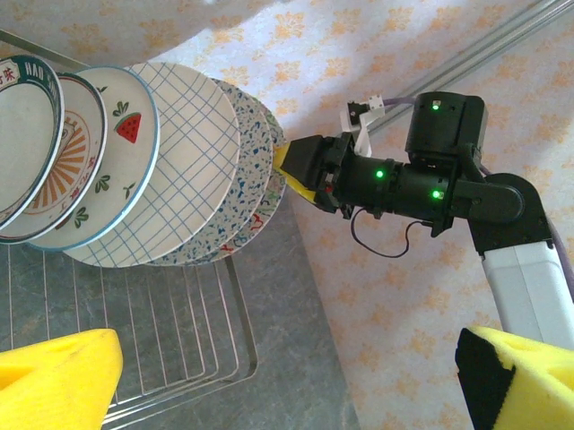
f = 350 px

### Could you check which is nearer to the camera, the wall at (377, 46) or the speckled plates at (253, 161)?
the speckled plates

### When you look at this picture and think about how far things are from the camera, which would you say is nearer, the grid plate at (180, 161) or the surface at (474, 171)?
the surface at (474, 171)

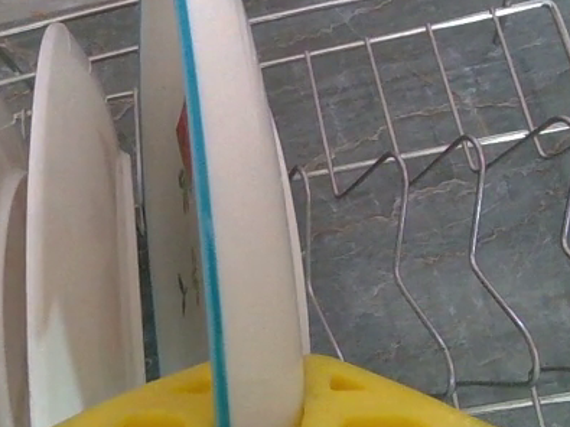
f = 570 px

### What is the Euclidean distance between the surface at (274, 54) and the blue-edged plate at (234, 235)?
249 mm

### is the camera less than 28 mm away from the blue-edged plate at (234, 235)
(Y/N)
N

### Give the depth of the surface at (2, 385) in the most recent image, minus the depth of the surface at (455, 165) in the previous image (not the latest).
-199 mm

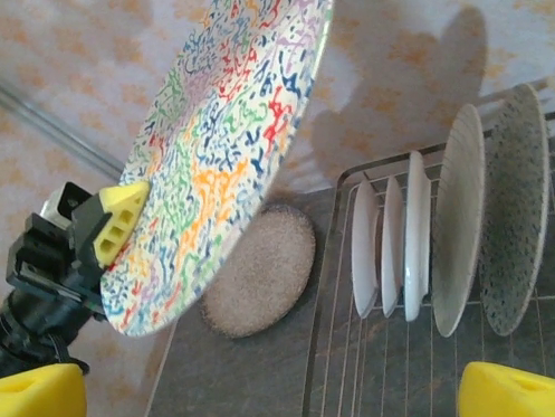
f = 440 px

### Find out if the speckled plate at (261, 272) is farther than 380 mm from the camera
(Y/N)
Y

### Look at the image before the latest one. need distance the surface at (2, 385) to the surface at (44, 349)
50 mm

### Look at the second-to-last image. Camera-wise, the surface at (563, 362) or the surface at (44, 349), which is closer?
the surface at (44, 349)

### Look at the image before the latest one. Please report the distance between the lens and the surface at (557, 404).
247 mm

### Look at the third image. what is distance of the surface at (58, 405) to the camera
81 mm

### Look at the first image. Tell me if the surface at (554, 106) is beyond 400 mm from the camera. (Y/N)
Y

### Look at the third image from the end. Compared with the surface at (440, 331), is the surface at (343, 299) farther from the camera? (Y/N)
Y

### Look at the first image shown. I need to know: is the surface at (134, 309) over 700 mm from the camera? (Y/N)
N

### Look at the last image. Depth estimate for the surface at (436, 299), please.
496 mm

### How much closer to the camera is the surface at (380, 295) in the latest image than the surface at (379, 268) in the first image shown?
146 mm

